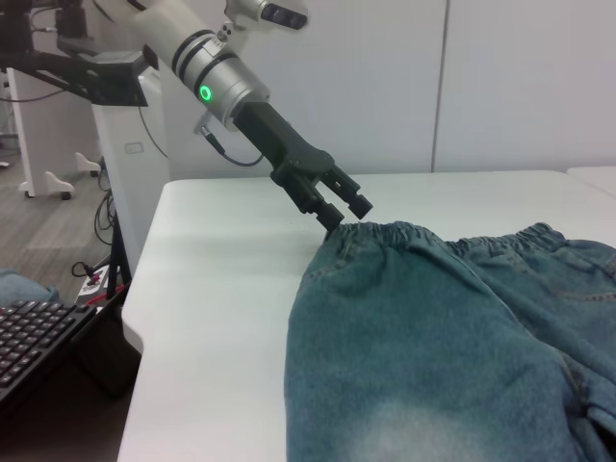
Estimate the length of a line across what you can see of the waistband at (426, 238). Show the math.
Real span ~ 23.0 cm
Endpoints: (334, 238), (566, 240)
Span in the image = sqrt((566 - 334)**2 + (240 - 238)**2) = 232 px
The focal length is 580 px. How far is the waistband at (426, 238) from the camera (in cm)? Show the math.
Distance = focal length * real span / span in the image = 580 * 23.0 / 232 = 57.5 cm
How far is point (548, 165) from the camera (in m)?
0.885
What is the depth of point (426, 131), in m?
0.850
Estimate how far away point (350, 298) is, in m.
0.469
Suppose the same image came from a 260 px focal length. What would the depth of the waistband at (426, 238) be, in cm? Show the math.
Distance = focal length * real span / span in the image = 260 * 23.0 / 232 = 25.8 cm
